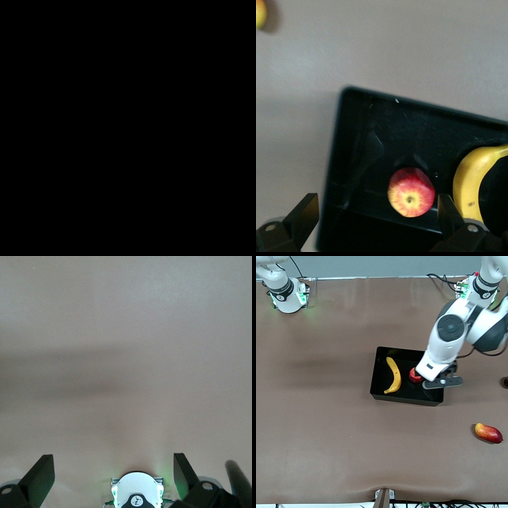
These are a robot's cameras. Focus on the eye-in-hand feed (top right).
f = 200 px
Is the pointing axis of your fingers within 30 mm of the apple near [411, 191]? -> No.
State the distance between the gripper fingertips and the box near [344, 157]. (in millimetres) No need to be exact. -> The fingertips are 162 mm from the box near [344, 157].
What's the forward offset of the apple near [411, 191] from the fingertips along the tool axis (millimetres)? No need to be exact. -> 127 mm more.
